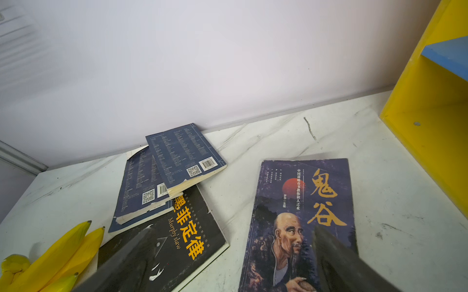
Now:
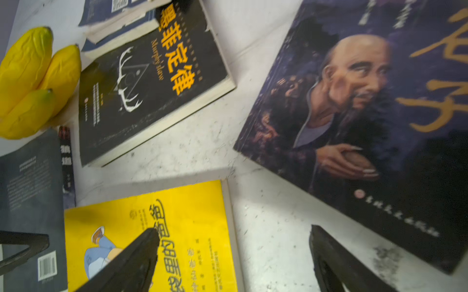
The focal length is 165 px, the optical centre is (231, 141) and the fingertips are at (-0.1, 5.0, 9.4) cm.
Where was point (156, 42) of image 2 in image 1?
[172, 220]
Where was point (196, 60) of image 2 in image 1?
[203, 232]
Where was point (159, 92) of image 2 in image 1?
[177, 259]
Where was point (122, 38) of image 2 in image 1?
[146, 219]
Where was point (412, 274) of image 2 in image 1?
out of view
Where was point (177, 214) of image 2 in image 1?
out of view
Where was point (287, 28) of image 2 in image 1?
[251, 207]
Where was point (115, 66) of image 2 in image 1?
[137, 240]
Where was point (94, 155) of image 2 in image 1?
out of view
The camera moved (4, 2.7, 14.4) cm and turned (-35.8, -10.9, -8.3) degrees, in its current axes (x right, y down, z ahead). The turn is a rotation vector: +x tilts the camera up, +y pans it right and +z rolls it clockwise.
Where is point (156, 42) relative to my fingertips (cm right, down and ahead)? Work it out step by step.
Same point in image 1: (172, 220)
Lens distortion: small, but non-square pixels can throw off triangulation
Depth ~ 19.7 cm
Right of the camera ~ -8.9 cm
Down from the camera ~ -11.1 cm
From the fingertips = (right, down, depth) - fingertips = (-8.9, -11.1, 19.7) - (-0.1, 5.0, 9.4) = (-8.8, -16.1, 10.3) cm
Between the fingers? no
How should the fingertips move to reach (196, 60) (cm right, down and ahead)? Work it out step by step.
Same point in image 1: (203, 232)
Lens distortion: small, but non-square pixels can throw off triangulation
Depth ~ 16.8 cm
Right of the camera ~ -3.5 cm
Down from the camera ~ -7.7 cm
From the fingertips = (right, down, depth) - fingertips = (-3.5, -7.7, 16.8) - (-0.1, 5.0, 9.4) = (-3.4, -12.7, 7.4) cm
Between the fingers? no
